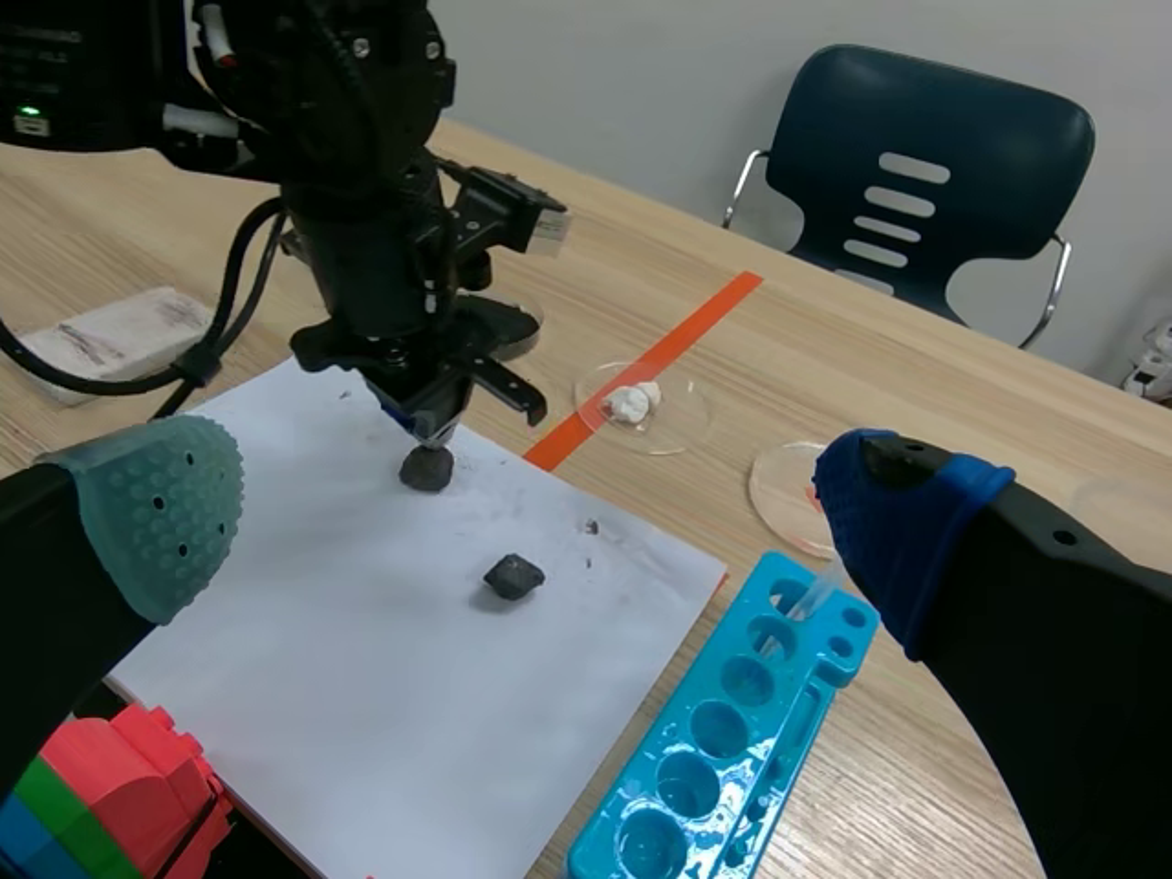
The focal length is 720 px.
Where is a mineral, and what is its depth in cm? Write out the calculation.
Location: (427, 469)
Edges: (400, 469), (451, 469)
Span in the image = 451 − 400 = 51 px
Real span ≈ 2.7 cm
Depth = focal length × real span / span in the image = 720 × 2.7 / 51 = 38.1 cm
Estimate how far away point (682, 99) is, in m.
1.231
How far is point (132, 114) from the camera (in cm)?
21.4
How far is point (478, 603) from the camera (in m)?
0.344
